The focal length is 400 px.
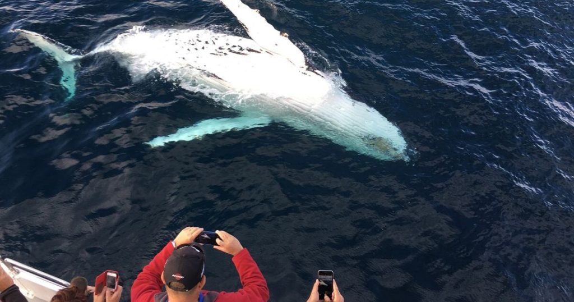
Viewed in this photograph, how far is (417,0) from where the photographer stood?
63.9ft

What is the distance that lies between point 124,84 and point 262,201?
7.10 metres

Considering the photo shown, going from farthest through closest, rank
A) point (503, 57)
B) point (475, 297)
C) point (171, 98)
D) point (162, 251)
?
point (503, 57) > point (171, 98) > point (475, 297) > point (162, 251)

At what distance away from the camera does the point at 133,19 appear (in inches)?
675

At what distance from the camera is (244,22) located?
15.0 meters

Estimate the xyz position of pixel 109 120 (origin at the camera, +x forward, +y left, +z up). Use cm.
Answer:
(1323, 585, 99)

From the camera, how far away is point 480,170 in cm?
1270

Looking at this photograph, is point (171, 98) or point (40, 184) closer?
point (40, 184)

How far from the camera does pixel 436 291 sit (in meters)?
9.90

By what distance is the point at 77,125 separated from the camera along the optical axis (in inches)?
514

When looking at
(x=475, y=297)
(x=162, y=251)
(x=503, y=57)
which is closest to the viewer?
(x=162, y=251)

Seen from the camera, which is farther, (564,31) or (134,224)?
(564,31)

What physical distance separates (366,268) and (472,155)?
571 cm

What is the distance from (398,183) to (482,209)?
2.49 m

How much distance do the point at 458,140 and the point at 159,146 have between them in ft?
32.2

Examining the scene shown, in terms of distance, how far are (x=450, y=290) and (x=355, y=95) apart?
7184mm

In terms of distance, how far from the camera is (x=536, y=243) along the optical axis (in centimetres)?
1109

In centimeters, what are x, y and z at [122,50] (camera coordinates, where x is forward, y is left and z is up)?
(1509, 618, 378)

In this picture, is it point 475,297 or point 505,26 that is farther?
point 505,26

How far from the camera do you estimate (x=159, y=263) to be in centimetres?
630

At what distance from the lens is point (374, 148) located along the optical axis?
1302cm

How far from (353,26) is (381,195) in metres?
8.79

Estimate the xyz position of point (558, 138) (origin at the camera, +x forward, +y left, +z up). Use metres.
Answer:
(14.10, -9.51, 0.42)
